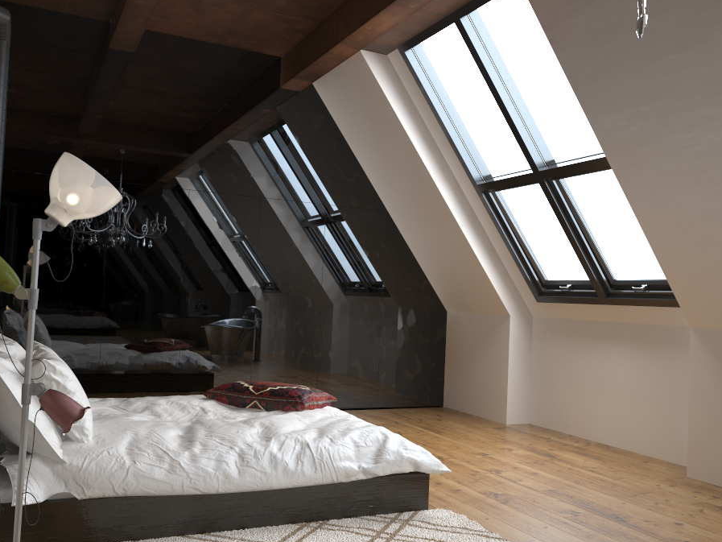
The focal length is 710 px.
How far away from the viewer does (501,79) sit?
5.23 metres

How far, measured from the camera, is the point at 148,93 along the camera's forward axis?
6.30 m

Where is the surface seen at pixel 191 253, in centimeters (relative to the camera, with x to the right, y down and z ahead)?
(-152, -16, 643)

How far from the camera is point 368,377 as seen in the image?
716 centimetres

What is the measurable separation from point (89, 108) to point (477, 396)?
441 centimetres

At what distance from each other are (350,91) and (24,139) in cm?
277

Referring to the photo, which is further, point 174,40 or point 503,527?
point 174,40

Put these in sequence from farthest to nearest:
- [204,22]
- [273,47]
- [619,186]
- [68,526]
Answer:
[273,47], [204,22], [619,186], [68,526]

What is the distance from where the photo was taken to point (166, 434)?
136 inches

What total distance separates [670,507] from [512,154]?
2852 mm

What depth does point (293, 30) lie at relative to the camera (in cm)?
611

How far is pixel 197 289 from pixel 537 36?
11.8ft

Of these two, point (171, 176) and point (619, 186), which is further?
point (171, 176)

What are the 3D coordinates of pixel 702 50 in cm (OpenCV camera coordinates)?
(172, -111, 355)

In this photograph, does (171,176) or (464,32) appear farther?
(171,176)

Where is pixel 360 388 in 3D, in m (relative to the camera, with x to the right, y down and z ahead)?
(-0.01, 1.17, 7.12)

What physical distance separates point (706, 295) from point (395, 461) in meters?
2.36

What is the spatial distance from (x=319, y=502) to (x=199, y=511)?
58 centimetres

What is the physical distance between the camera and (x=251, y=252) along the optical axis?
21.9 ft

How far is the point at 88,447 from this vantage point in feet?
10.2

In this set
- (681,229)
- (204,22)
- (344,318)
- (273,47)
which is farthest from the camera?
(344,318)

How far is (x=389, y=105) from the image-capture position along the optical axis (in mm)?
6106

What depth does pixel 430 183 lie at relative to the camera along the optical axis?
6324 millimetres
